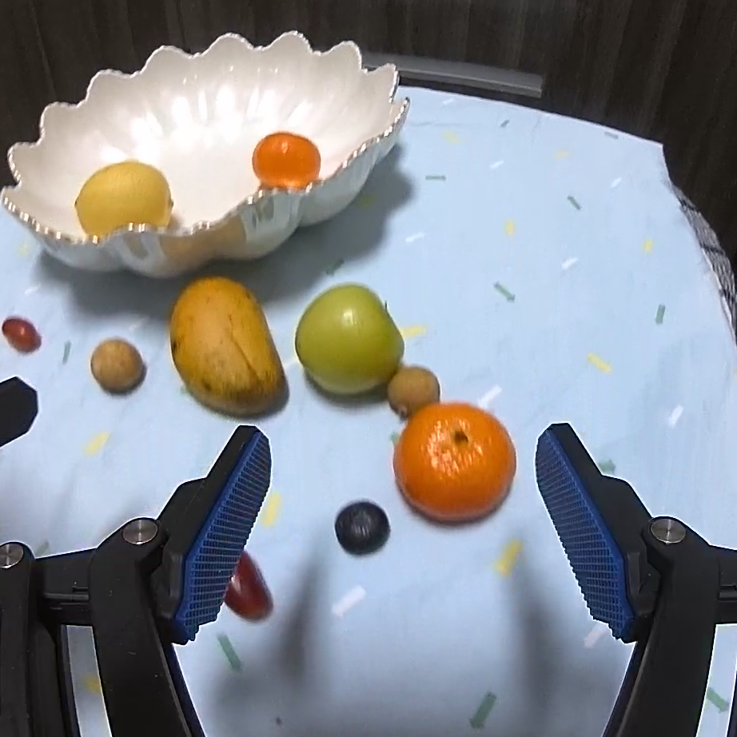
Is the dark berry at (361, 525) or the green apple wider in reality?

green apple

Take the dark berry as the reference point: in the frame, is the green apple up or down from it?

up

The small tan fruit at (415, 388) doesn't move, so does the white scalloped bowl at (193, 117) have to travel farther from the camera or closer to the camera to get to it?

closer

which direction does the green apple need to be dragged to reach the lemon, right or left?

left

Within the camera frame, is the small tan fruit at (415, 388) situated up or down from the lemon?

down

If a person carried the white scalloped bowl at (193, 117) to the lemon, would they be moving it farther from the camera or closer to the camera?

closer

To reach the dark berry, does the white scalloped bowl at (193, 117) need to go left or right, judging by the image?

right

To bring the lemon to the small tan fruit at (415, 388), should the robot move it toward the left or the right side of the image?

right

